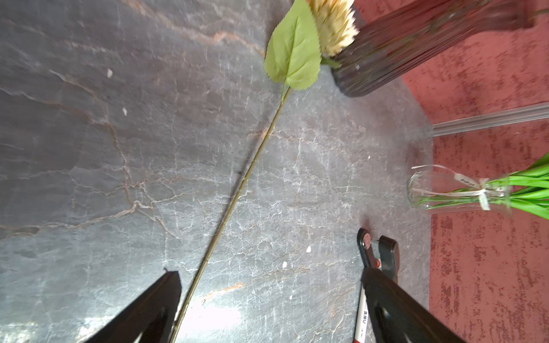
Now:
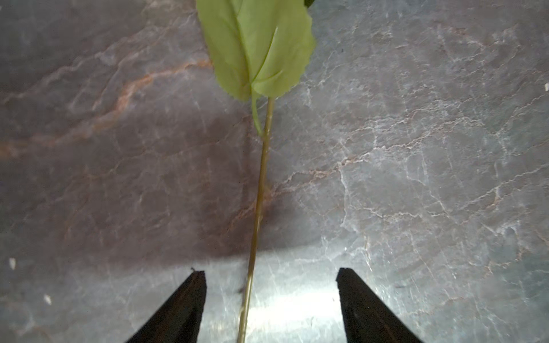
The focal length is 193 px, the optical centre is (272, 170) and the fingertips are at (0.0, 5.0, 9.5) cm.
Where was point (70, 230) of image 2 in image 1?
[159, 80]
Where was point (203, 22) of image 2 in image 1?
[273, 36]
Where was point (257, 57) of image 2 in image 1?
[293, 68]
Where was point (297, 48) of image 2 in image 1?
[310, 76]
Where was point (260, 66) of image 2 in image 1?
[293, 72]
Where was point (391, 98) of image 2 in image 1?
[324, 125]
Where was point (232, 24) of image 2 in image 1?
[288, 48]
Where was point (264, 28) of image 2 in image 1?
[301, 59]
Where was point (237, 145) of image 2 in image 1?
[263, 100]
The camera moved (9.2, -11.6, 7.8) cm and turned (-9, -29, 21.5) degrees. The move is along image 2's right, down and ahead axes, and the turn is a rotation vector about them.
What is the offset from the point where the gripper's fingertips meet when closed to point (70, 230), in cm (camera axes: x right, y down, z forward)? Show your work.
In image 1: (159, 80)
Lens distortion: small
Corrected for the turn = (159, 80) rotated by (9, 29, -21.5) degrees = (236, 87)
Parallax in x = 236 - 70 = 166 px
Pixels from centre = 236 - 272 = -36 px
Depth = (focal length * move right - pixels from centre * move ahead) / parallax = (193 * 9.2 - (-36) * 7.8) / 166 = (1775.6 - (-280.8)) / 166 = 2056.4 / 166 = 12.4 cm
Right of the camera ≈ -13.0 cm
Down from the camera ≈ 3.6 cm
Offset = (right, down, depth) - fingertips = (-13.0, 3.6, 12.4) - (0.0, 5.0, 9.5) = (-13.0, -1.4, 2.9) cm
Between the fingers? no
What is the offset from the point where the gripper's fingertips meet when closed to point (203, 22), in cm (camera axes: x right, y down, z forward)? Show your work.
In image 1: (273, 36)
Lens distortion: small
Corrected for the turn = (273, 36) rotated by (9, 29, -21.5) degrees = (314, -36)
Parallax in x = 314 - 203 = 111 px
Pixels from centre = 314 - 272 = 42 px
Depth = (focal length * move right - pixels from centre * move ahead) / parallax = (193 * 9.2 - 42 * 7.8) / 111 = (1775.6 - 327.6) / 111 = 1448 / 111 = 13.0 cm
Right of the camera ≈ -4.7 cm
Down from the camera ≈ -9.3 cm
Offset = (right, down, depth) - fingertips = (-4.7, -9.3, 13.0) - (0.0, 5.0, 9.5) = (-4.7, -14.3, 3.5) cm
Between the fingers? no
